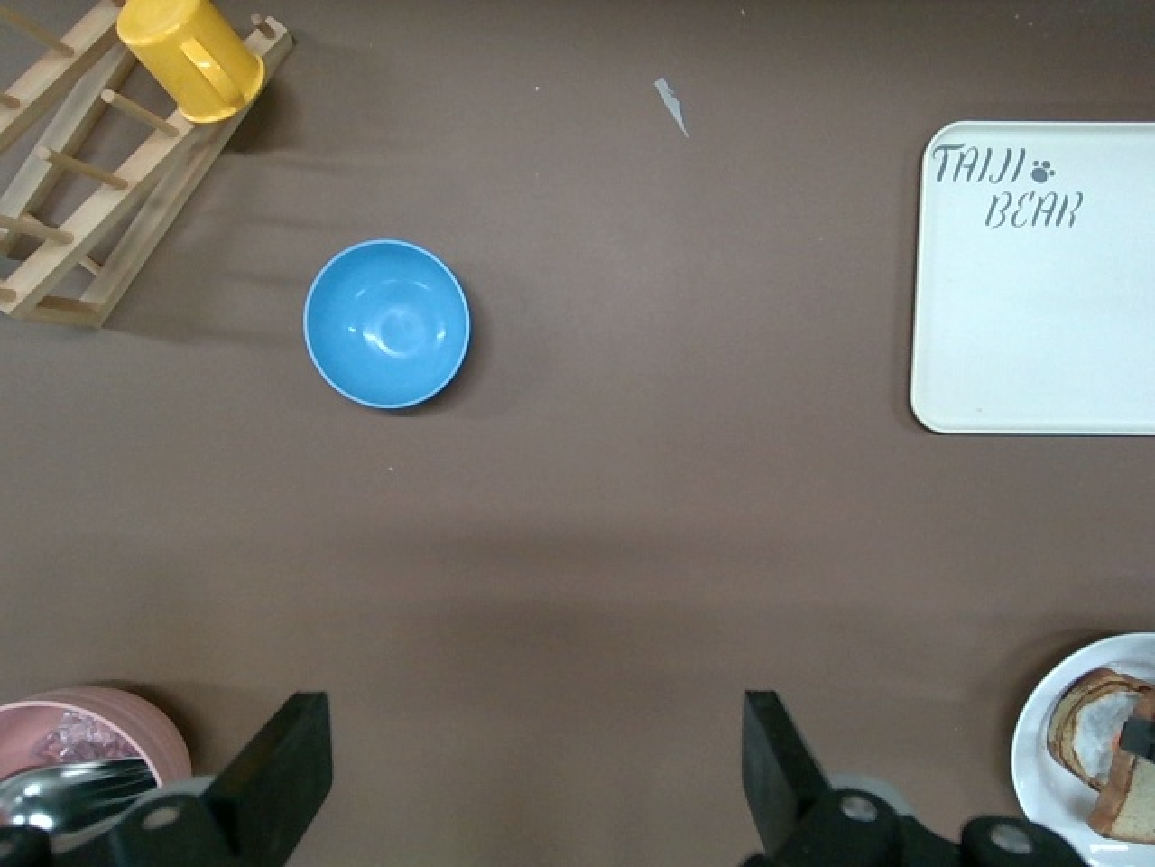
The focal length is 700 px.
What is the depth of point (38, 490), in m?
0.633
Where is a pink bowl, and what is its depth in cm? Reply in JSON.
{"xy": [147, 730], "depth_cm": 58.3}
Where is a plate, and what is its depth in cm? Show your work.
Location: (1036, 230)
Endpoints: (1032, 123), (1032, 432)
Apparent size = 432 − 123 = 309 px
Physical size ≈ 26.6 cm
Depth = focal length × physical size / apparent size = 700 × 26.6 / 309 = 60.3 cm
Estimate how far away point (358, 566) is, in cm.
63.7
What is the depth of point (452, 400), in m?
0.622
